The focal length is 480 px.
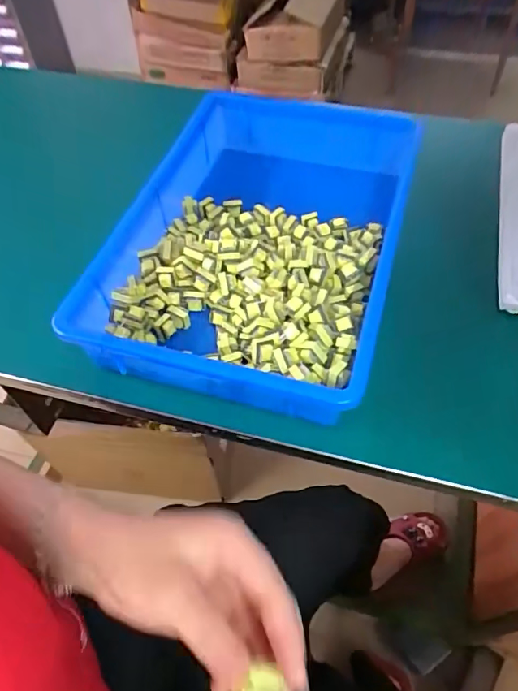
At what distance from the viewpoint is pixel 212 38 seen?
5.560 ft

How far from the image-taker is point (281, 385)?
1.100 ft

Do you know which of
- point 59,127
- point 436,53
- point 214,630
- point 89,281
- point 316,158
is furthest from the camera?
point 436,53

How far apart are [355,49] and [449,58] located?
1.373 feet

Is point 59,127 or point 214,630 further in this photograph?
point 59,127

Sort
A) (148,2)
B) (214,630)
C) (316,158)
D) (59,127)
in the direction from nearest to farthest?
(214,630)
(316,158)
(59,127)
(148,2)

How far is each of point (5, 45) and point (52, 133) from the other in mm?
1018

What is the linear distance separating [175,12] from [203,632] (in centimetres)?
189.8

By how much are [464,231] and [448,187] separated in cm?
6.3

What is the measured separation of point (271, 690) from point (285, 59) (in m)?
1.838

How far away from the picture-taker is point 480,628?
0.817 meters

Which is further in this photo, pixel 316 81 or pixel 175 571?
pixel 316 81

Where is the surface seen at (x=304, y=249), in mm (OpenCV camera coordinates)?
(42, -86, 450)

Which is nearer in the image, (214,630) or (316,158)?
(214,630)

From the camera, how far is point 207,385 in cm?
38.3

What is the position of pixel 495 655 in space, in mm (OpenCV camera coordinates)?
(441, 577, 840)

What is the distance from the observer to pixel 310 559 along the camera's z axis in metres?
0.768

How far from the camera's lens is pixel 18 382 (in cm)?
42.6

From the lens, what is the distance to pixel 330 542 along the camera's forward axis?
0.762m

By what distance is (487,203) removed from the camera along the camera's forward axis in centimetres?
52.3

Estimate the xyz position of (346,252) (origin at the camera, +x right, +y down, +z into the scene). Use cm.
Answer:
(8.1, -8.4, 45.5)

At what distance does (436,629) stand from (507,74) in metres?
1.887

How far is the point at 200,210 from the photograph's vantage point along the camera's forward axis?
0.513 m
